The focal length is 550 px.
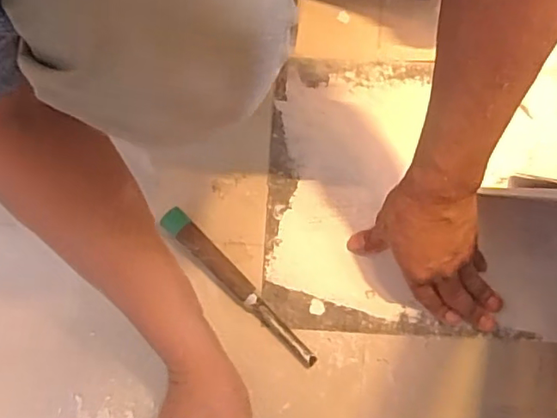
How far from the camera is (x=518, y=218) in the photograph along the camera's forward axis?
0.56 meters

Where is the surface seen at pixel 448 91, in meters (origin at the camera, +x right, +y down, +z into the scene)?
(0.117, -0.081, 0.378)

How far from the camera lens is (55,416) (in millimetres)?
516

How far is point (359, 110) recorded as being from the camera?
0.59m

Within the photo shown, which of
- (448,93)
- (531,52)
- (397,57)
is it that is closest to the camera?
(531,52)

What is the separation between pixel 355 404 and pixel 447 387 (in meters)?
0.09

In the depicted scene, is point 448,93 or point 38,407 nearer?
point 448,93

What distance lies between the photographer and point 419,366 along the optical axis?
53.0cm

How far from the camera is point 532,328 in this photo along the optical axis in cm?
52.9

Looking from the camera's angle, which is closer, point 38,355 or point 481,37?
point 481,37

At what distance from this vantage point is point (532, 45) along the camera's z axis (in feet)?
1.08

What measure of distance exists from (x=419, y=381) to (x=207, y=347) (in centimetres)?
22.7

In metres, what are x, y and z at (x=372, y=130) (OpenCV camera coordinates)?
(0.100, -0.084, 0.581)

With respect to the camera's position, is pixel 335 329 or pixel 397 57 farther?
pixel 397 57

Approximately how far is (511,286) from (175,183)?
0.35 metres

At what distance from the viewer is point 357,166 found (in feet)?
1.88

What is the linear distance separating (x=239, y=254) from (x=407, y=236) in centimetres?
17.7

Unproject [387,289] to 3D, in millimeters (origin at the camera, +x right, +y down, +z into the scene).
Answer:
(108, 80, 541)

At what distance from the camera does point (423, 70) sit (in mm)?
595

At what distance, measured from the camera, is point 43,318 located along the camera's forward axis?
21.42 inches

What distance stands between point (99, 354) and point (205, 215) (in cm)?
17.0

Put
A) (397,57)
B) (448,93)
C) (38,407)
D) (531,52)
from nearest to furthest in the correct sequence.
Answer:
(531,52) → (448,93) → (38,407) → (397,57)

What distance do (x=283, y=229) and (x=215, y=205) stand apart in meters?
0.07
